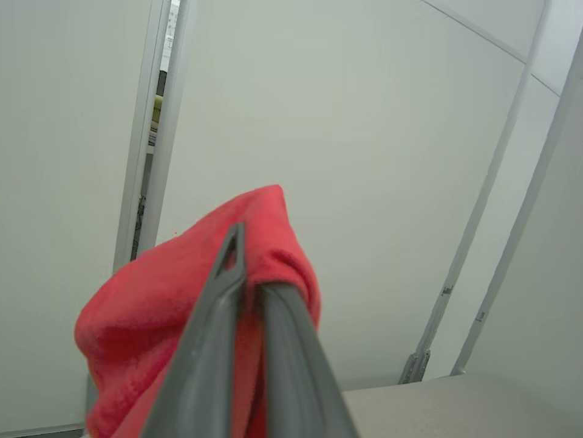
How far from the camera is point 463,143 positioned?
972 mm

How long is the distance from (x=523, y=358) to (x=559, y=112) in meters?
0.76

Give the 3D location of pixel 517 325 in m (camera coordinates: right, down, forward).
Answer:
(0.709, 0.334, 1.003)

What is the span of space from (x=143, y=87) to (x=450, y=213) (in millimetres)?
1003

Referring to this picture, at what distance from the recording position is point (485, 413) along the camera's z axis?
0.68 meters

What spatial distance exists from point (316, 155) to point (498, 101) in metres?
0.67

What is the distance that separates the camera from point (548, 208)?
97.0 cm

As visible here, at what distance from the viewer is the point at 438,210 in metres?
1.03

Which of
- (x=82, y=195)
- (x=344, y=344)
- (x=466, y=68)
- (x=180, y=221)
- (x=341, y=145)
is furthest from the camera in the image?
(x=344, y=344)

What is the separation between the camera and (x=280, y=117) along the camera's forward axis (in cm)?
65.3

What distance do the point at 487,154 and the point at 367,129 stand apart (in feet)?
1.74

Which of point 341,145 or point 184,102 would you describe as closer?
point 184,102

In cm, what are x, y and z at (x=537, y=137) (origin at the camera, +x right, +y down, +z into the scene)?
(79.0, -26.3, 102.5)

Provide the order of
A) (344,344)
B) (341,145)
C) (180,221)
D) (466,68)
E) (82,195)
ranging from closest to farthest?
1. (82,195)
2. (180,221)
3. (341,145)
4. (466,68)
5. (344,344)

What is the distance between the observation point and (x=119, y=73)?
484 mm

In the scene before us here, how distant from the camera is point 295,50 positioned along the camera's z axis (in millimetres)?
617

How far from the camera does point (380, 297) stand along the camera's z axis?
1060 mm

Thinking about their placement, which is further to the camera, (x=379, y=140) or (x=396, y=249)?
(x=396, y=249)

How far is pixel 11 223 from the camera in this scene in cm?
46.9

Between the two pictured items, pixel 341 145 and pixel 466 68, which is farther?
pixel 466 68

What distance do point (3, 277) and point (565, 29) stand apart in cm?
157.8

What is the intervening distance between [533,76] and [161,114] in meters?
1.11

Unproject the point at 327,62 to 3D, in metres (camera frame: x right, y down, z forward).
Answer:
(0.078, -0.344, 0.662)
